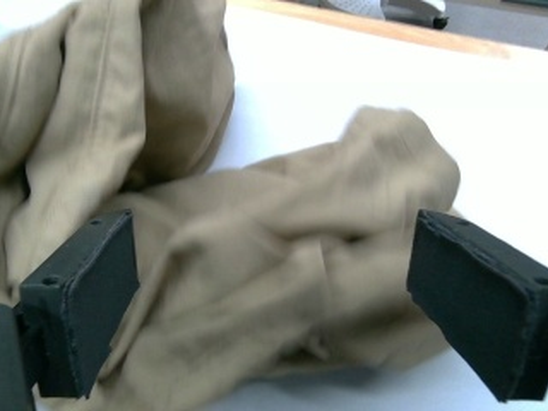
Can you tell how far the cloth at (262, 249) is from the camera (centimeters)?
16.1 centimetres

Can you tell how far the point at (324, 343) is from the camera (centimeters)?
16.1 centimetres

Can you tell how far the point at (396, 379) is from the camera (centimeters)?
16.9 centimetres

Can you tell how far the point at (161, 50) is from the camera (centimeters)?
17.1 centimetres

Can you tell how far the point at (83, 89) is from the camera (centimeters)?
13.4 centimetres

